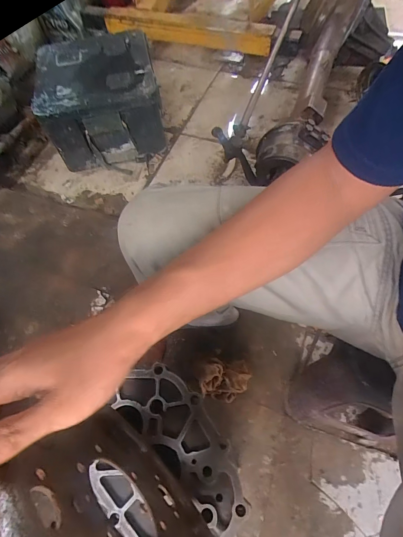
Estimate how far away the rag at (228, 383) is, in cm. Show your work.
Edge pixels: (198, 378), (251, 377)
Actual span ≈ 11.5 cm
Span in the image = √((251 - 198)² + (378 - 377)²) = 53 px
Focal length ≈ 300 px
Distance = focal length · actual span / span in the image = 300 · 11.5 / 53 = 65.1 cm
